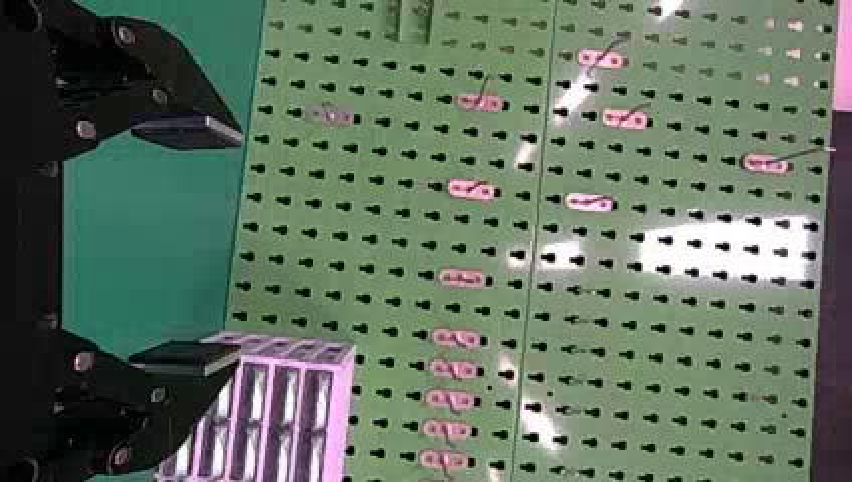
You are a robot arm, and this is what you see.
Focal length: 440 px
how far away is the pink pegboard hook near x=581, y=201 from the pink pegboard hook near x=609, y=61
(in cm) 25.0 cm
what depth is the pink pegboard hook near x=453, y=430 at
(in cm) 71.1 cm
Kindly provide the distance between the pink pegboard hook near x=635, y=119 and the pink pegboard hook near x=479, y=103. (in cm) 27.0 cm
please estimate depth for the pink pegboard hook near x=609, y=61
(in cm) 74.2 cm
